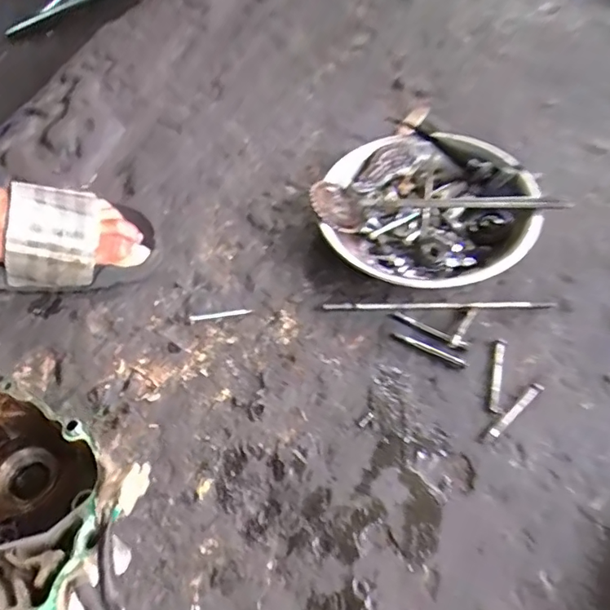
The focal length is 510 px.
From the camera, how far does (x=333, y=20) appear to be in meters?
0.837

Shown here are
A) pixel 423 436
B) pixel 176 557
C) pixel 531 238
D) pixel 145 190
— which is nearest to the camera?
pixel 176 557

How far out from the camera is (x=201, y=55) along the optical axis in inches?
29.23

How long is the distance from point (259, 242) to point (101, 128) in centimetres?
27.0

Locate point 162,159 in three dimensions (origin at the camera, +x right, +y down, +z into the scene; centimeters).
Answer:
(-17.1, -17.5, 61.3)

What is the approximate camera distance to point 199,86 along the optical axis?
2.344ft

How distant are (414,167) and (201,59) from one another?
382 millimetres

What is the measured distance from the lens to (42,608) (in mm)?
278

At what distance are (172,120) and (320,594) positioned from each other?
0.554 meters

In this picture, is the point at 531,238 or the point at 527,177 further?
the point at 527,177

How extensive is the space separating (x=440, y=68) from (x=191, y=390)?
604mm

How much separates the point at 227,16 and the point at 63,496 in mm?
764

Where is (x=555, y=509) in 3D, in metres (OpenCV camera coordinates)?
(0.176, 0.143, 0.357)

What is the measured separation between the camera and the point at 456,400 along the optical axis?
0.409 m

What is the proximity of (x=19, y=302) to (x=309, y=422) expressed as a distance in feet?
1.006

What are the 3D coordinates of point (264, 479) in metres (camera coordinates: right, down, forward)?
(-0.031, 0.132, 0.386)

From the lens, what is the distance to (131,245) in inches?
19.46

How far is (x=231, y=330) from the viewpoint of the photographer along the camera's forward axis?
47.3 centimetres

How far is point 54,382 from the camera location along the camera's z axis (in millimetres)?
446

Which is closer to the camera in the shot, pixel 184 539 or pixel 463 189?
pixel 184 539

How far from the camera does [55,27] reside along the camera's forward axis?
1.204 metres

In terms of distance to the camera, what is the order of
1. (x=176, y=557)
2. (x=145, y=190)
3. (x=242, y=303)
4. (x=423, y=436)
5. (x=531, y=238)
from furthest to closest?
(x=145, y=190) > (x=242, y=303) > (x=531, y=238) > (x=423, y=436) > (x=176, y=557)

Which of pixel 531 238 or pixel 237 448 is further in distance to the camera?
pixel 531 238
